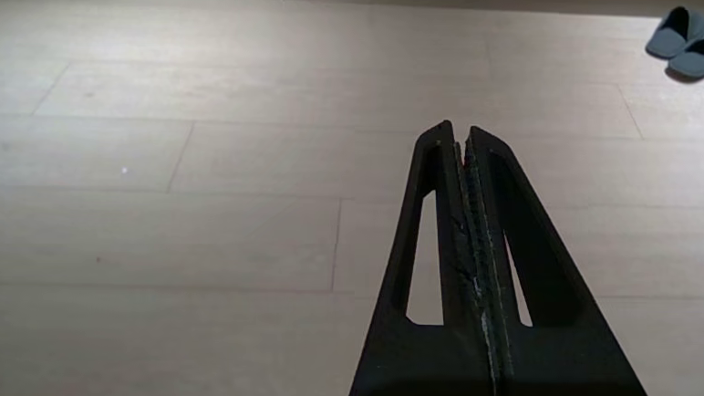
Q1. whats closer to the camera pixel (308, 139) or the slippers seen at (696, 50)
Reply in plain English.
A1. In this photo, of pixel (308, 139) and the slippers seen at (696, 50), the one closer to the camera is pixel (308, 139).

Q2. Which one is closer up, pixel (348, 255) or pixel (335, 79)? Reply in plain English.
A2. Between pixel (348, 255) and pixel (335, 79), the one that comes first in depth is pixel (348, 255).

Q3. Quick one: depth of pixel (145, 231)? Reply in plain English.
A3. The camera depth at pixel (145, 231) is 3.3 feet.

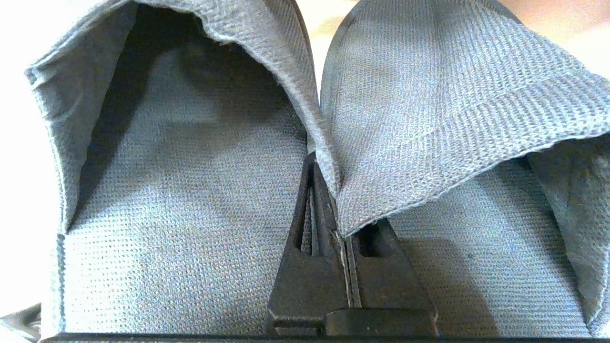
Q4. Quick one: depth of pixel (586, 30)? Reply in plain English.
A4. The camera depth at pixel (586, 30) is 1.3 feet.

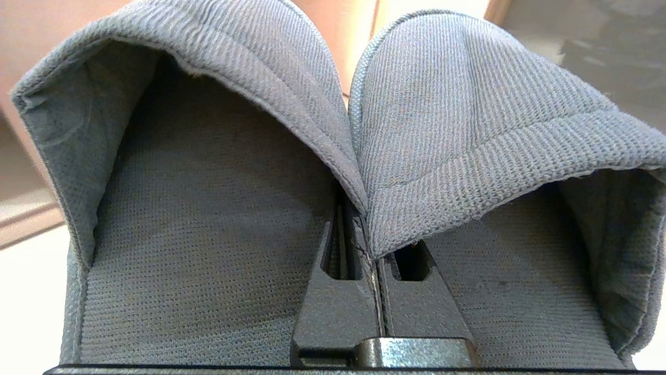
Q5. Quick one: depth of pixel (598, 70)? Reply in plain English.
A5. The camera depth at pixel (598, 70) is 3.5 feet.

